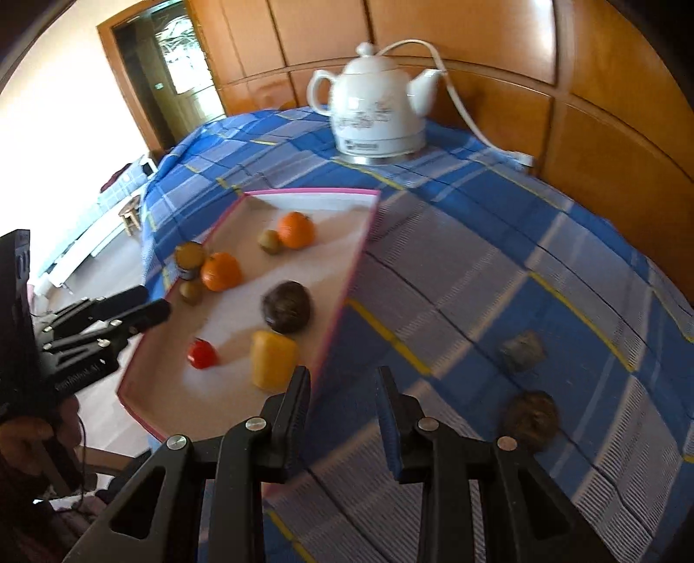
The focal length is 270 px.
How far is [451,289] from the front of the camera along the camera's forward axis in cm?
22.4

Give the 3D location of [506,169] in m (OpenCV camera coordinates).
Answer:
(0.262, -0.212, 0.324)

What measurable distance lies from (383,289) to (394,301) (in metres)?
0.02

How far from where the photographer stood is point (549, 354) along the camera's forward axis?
0.569 ft

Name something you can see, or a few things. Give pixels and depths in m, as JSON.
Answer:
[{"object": "brown round fruit", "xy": [531, 418], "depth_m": 0.132}]

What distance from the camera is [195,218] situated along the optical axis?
0.34 meters

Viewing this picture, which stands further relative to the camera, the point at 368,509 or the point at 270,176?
the point at 270,176

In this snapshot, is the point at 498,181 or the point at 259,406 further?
the point at 498,181

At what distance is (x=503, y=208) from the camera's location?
0.27 m

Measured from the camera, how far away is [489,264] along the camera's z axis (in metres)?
0.23

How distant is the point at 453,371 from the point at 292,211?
26.2 centimetres

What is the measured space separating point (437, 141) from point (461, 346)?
390mm

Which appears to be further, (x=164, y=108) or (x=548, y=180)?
(x=164, y=108)

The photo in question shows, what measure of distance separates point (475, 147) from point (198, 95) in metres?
4.39

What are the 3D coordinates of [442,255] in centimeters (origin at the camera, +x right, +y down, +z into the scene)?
(9.9, -4.6, 24.6)

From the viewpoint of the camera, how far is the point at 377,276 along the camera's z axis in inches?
9.51

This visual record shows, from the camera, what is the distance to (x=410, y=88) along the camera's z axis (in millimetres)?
276

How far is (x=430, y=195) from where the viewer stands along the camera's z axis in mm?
297
